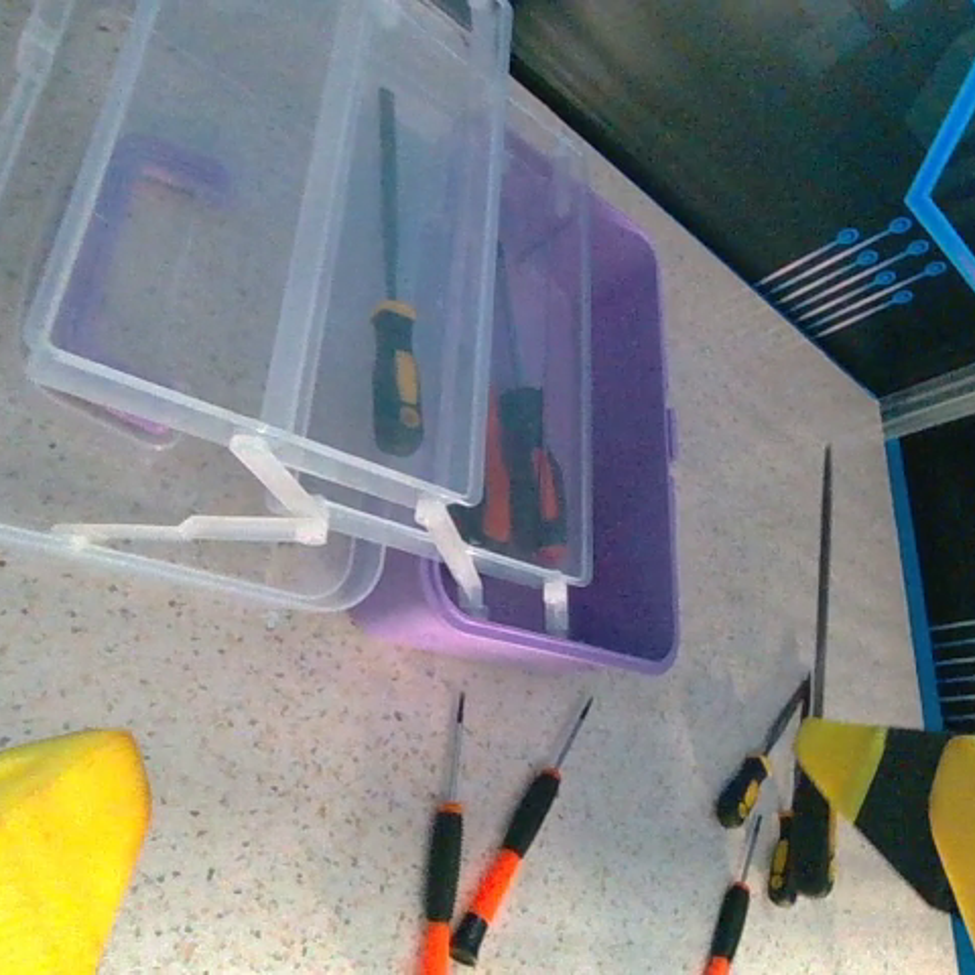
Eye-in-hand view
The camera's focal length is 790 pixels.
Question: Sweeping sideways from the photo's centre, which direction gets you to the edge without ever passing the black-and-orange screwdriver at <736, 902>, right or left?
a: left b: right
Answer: a: left

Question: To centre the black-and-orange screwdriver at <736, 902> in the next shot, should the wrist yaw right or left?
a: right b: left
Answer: a: right

